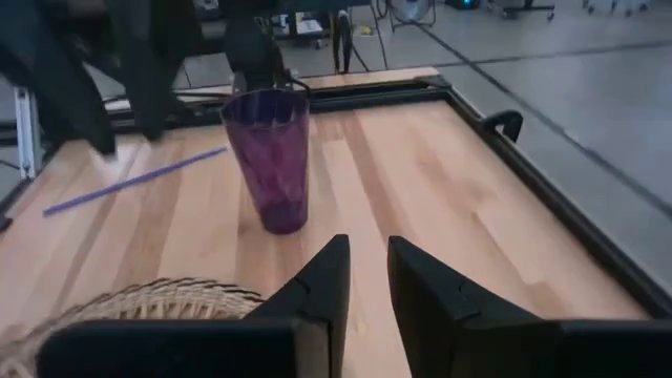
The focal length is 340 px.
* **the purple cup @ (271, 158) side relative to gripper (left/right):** left
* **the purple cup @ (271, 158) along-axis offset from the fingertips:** 23.7 centimeters
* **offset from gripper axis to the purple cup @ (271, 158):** left 7.7 centimeters / down 3.4 centimeters
